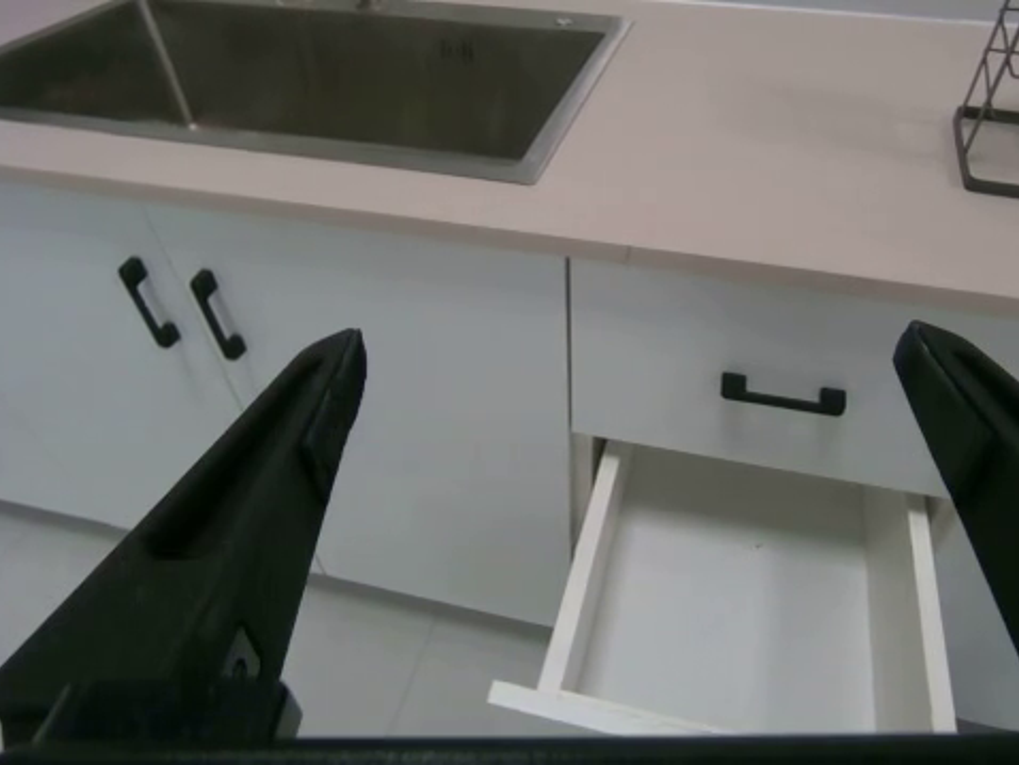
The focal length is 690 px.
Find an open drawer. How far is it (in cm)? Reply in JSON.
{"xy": [759, 619], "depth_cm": 74.2}
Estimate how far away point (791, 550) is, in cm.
79.4
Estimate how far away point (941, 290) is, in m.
0.478
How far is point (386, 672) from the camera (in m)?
1.025
